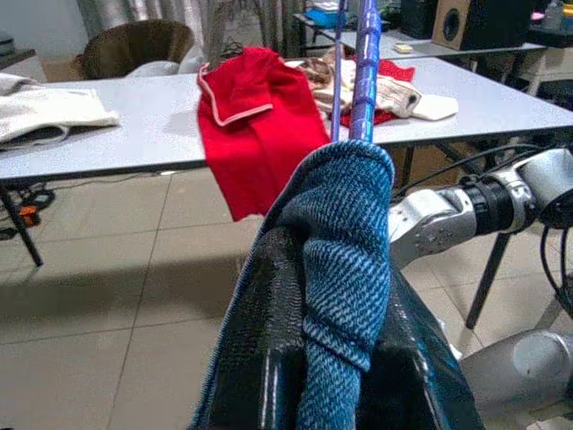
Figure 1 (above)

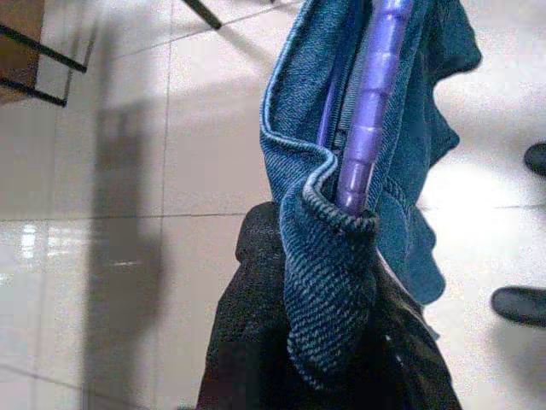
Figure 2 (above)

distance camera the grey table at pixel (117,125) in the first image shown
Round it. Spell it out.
eighty-two centimetres
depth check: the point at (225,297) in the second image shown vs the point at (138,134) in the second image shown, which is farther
the point at (138,134) in the second image shown
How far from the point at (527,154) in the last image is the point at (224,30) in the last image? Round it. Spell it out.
eighty centimetres
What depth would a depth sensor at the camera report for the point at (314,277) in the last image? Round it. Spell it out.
five centimetres
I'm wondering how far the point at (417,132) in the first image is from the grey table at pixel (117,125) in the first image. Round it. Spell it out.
sixty-six centimetres
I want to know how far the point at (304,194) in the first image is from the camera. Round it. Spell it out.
seven centimetres
